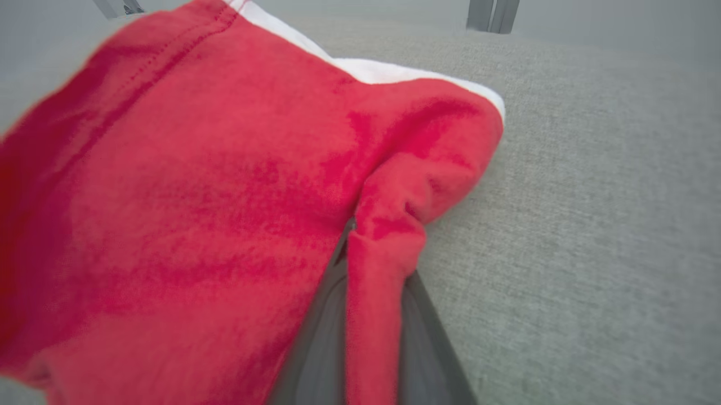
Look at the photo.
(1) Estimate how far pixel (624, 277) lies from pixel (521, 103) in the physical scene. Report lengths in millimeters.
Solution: 100 millimeters
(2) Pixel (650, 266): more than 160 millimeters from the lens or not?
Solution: no
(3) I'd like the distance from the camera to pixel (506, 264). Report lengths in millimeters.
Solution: 99 millimeters
